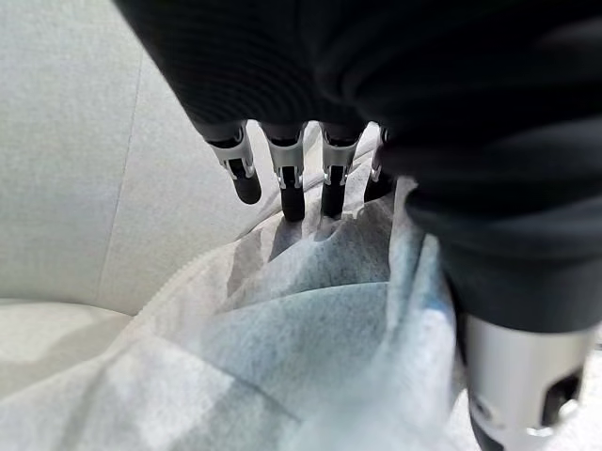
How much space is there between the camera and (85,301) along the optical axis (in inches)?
17.31

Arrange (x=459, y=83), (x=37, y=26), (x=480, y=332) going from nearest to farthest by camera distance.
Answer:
(x=459, y=83) → (x=480, y=332) → (x=37, y=26)

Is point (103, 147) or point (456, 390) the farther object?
point (103, 147)

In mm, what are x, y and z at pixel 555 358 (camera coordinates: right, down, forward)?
(55, 26, 66)

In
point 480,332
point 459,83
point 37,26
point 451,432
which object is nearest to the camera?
point 459,83

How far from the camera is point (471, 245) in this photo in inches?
2.47

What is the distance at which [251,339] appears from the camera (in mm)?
125

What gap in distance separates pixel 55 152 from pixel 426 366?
0.45 meters

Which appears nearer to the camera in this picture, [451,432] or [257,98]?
[257,98]

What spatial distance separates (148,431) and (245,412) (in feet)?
0.12

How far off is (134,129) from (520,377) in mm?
439

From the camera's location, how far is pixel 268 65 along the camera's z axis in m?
0.07

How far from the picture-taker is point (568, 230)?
0.05m

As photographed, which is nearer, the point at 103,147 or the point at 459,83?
the point at 459,83

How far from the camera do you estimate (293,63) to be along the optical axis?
0.214 ft

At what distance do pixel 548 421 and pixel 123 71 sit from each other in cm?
46.0

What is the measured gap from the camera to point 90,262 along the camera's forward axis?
41.7 cm

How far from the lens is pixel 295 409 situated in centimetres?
10.5

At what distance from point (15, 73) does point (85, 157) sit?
0.10 meters

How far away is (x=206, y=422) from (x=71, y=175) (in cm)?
39.4

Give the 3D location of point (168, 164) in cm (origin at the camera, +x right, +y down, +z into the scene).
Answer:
(-18.8, -10.5, 40.0)

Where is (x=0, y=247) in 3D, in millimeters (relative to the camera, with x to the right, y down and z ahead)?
(-391, 7, 372)

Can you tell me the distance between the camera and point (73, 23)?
317 mm
